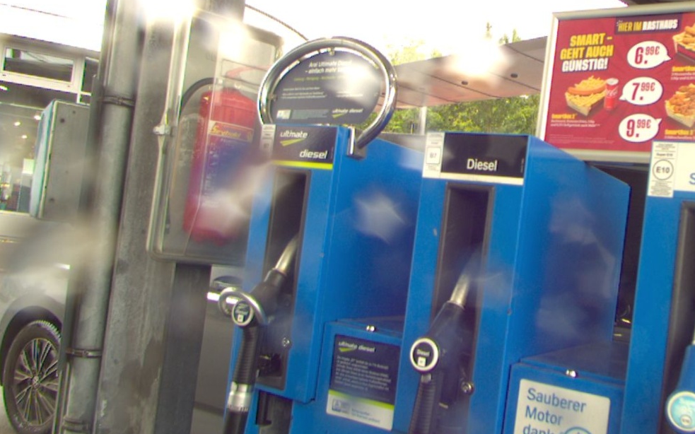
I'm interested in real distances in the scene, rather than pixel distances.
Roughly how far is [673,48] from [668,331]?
126 cm

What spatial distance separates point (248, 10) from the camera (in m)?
2.01

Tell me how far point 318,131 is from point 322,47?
179mm

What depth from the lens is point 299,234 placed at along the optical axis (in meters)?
2.15

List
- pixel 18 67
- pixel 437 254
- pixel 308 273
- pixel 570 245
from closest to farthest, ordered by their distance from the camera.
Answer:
pixel 570 245
pixel 437 254
pixel 308 273
pixel 18 67

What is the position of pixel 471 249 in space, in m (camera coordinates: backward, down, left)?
(-1.88, 0.09, -0.34)

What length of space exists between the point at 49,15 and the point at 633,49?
14.2m

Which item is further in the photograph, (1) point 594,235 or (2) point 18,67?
(2) point 18,67

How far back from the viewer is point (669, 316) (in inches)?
85.7

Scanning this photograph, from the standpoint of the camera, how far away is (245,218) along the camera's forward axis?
1.96 meters

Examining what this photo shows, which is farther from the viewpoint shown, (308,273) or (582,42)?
(308,273)

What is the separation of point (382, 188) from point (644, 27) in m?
0.58

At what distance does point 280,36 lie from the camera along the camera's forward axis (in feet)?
6.52

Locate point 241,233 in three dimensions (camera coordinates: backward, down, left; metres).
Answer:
(-1.93, 0.04, 0.28)

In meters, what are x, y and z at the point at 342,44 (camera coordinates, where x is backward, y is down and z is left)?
(-1.44, -0.34, 0.01)

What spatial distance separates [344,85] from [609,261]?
70 centimetres

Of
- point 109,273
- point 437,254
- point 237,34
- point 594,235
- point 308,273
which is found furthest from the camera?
point 109,273

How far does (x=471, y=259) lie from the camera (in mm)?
1890

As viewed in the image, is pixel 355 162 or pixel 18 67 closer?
pixel 355 162

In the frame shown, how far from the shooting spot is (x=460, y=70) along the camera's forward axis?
13600 mm

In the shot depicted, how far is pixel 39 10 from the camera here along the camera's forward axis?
44.8 feet

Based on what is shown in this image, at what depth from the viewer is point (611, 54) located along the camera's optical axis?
4.11 ft

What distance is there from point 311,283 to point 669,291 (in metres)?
1.49
